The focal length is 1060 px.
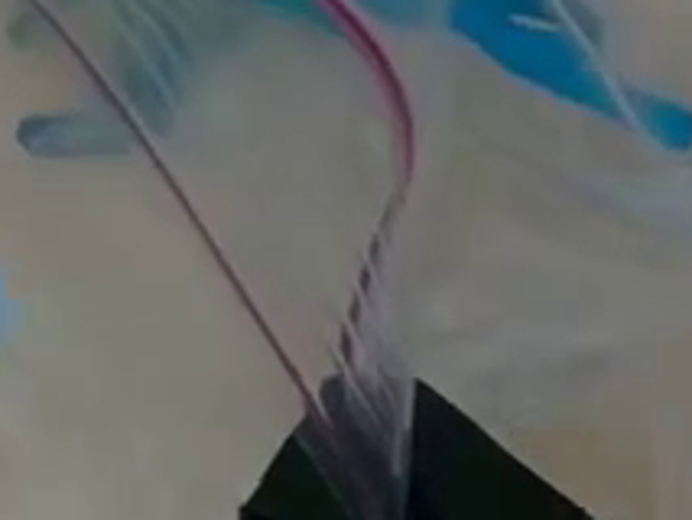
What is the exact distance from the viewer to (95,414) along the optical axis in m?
0.334

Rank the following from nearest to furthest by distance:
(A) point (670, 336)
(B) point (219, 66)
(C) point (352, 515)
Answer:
(C) point (352, 515), (A) point (670, 336), (B) point (219, 66)

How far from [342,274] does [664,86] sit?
98 mm

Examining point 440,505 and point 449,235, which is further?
point 449,235

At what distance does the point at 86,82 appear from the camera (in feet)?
1.015

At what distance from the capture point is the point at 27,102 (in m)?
0.319

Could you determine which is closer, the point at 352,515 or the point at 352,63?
the point at 352,515

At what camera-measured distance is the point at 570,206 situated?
0.271 meters

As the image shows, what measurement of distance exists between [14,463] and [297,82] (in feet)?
0.541

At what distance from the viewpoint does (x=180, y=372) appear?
320 mm

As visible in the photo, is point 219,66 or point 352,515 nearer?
point 352,515

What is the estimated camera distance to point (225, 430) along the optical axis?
0.319 m

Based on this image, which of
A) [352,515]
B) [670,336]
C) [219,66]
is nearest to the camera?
[352,515]

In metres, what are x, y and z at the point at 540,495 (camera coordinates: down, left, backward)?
(0.018, -0.014, -0.080)

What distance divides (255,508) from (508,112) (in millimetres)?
208

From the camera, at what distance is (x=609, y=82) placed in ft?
0.860

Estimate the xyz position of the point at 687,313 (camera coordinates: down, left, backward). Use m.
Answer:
(0.013, -0.085, -0.267)

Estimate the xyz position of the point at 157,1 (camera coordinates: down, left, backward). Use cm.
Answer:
(-7.3, 5.3, -29.4)

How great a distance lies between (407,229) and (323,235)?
0.080 ft

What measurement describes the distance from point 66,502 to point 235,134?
5.48 inches

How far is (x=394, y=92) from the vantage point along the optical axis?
277 millimetres

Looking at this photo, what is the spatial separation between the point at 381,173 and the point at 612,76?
0.064 m

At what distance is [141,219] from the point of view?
31.3 centimetres
